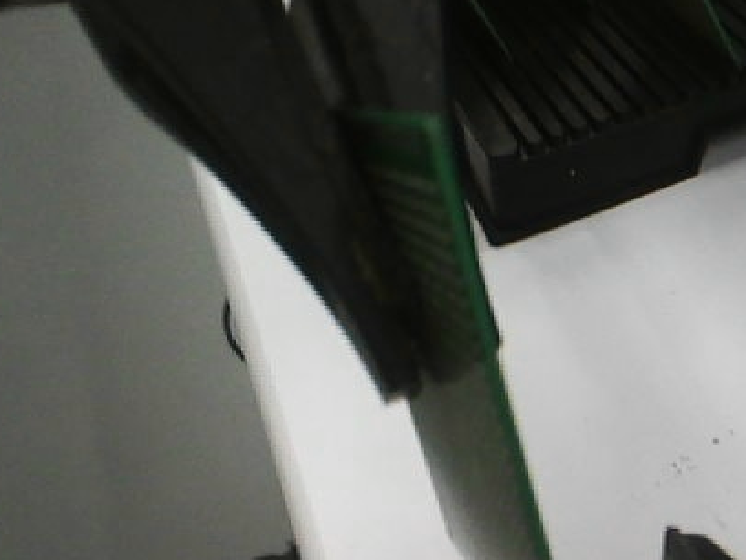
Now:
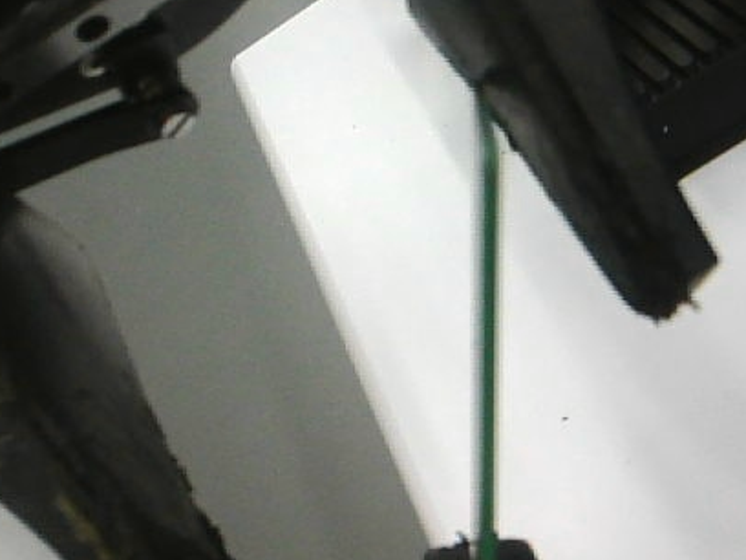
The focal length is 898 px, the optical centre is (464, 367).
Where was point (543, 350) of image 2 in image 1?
hidden
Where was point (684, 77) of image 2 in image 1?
[598, 130]
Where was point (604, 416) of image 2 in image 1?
hidden
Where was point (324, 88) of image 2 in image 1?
hidden
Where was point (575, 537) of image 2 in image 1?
[429, 521]
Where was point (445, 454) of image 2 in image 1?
[314, 425]
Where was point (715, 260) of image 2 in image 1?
moved
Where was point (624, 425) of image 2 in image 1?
hidden
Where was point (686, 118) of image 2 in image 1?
[590, 165]
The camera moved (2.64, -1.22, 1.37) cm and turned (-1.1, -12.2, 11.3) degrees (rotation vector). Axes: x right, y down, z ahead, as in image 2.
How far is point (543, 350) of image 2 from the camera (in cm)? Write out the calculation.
In image 1: hidden, so can't triangulate
Estimated depth ~ 31.9 cm
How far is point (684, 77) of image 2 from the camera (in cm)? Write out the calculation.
In image 1: (598, 130)
Lens distortion: small
Corrected for the turn = (598, 130) rotated by (1.1, 12.2, -11.3) degrees = (748, 56)
Disparity in x = 748 - 684 = 64 px
Pixels from centre = 748 - 464 = 284 px
Depth = (focal length * move right - pixels from centre * move ahead) / disparity = (898 * 2.64 - 284 * 1.37) / 64 = (2370.72 - 389.08) / 64 = 1981.64 / 64 = 31.0 cm
